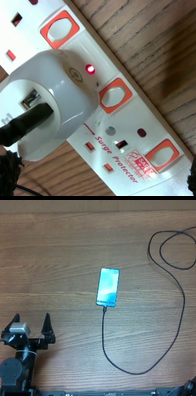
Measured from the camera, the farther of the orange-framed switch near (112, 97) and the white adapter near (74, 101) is the orange-framed switch.
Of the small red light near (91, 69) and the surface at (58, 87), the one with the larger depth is the small red light near (91, 69).
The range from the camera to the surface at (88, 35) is 4.4 inches.
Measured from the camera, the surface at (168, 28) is 4.6 inches away.
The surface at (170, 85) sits 5.0 inches from the camera.
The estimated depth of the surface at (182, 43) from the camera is 4.6 inches.
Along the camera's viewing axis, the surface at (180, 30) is 4.5 inches out.
